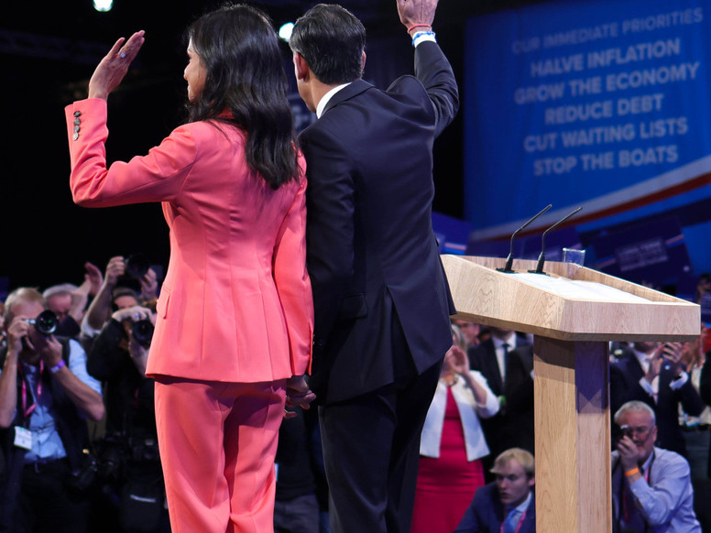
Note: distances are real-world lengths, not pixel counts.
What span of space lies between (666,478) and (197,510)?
10.8ft

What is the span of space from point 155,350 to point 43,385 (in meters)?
2.48

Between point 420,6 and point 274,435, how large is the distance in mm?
1052

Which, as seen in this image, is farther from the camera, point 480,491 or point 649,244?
point 649,244

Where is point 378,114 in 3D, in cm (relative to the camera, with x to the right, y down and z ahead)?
(4, -29, 251)

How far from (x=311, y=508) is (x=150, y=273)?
1080mm

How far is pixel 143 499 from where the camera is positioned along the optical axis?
4.55m

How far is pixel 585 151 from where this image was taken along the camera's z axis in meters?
9.87

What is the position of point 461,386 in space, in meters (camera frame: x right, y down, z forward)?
(0.47, 0.53, 5.83)

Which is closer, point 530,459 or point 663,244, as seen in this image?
point 530,459

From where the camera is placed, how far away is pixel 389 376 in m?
2.42

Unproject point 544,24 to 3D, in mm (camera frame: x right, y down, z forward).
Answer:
(1443, -1857, 10213)

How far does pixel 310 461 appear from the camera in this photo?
5.09m

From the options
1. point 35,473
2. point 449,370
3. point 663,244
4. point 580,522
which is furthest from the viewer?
point 663,244

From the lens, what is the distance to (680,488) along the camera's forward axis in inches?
202

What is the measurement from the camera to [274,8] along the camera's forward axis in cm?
1124

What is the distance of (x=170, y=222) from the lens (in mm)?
2359

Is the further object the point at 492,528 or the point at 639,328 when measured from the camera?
the point at 492,528

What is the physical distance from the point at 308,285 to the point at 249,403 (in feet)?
0.80

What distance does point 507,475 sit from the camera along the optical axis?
4.94m

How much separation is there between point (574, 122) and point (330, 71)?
760 centimetres

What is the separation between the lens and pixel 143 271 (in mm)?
4526

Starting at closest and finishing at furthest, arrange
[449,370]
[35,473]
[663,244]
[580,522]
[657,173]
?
1. [580,522]
2. [35,473]
3. [449,370]
4. [663,244]
5. [657,173]
